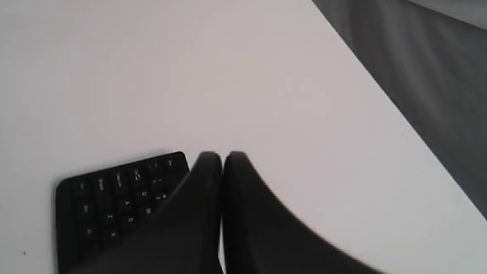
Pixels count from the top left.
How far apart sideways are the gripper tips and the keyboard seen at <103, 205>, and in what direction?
11.6 cm left
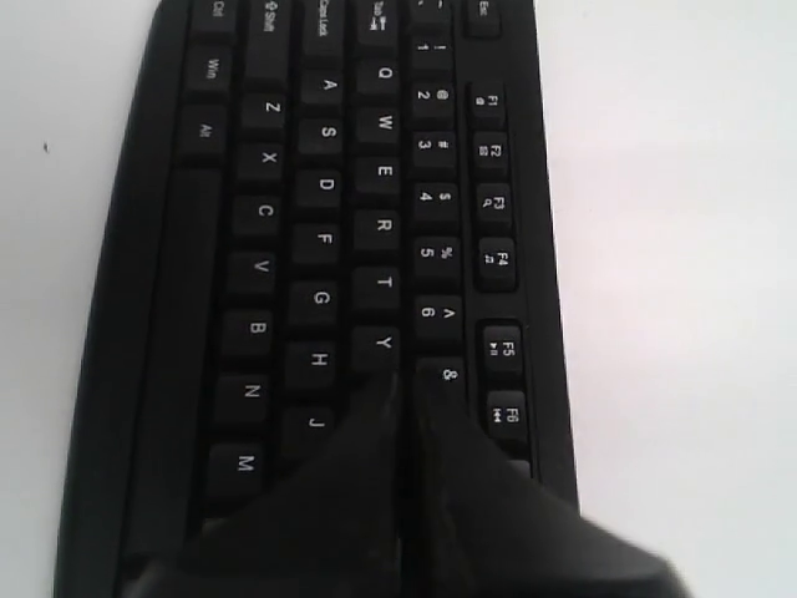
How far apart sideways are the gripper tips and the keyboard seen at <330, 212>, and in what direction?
2.2 cm left
